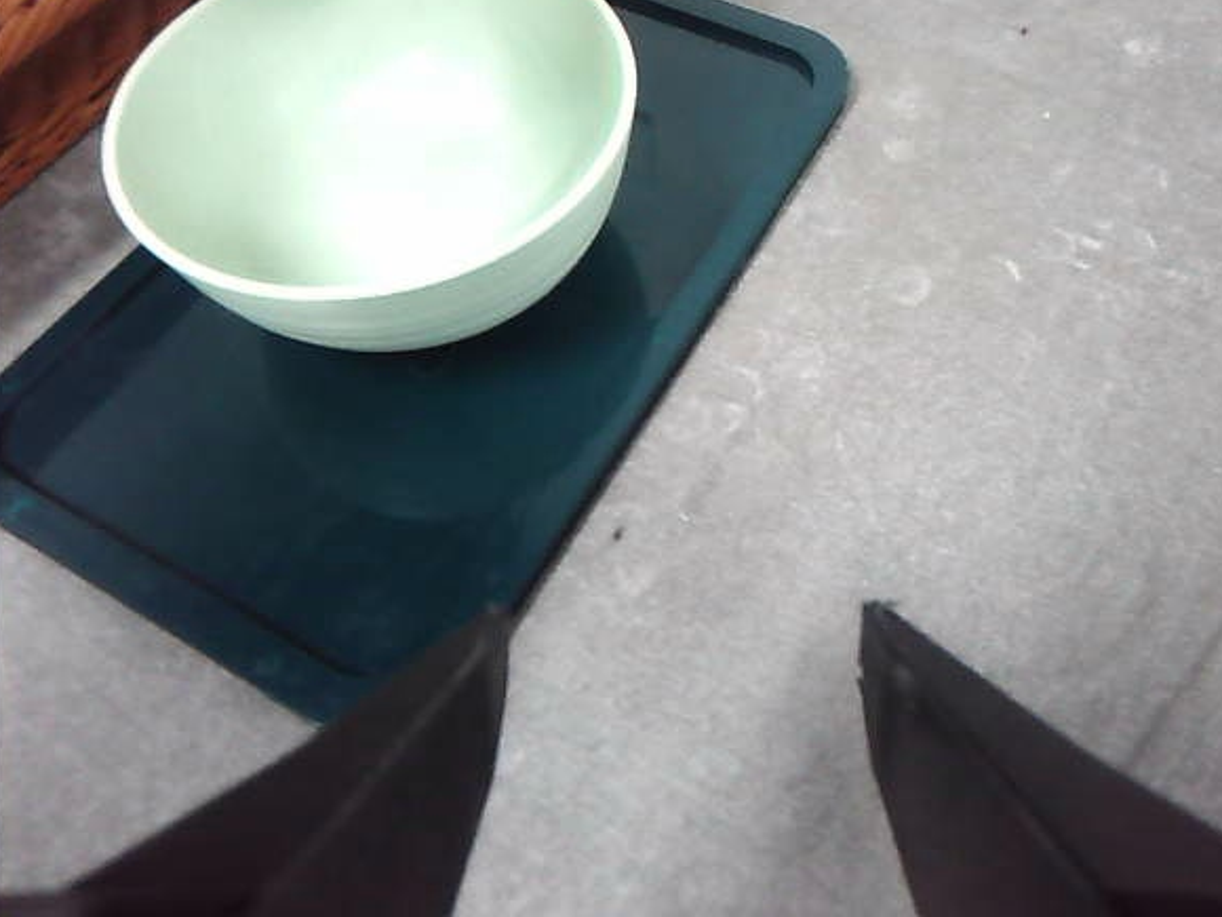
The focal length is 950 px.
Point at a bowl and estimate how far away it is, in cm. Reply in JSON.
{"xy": [371, 135], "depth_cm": 29.3}
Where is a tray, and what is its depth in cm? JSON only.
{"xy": [683, 245], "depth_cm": 29.0}
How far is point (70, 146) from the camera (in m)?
0.314
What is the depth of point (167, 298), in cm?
28.2
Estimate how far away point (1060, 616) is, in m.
0.233
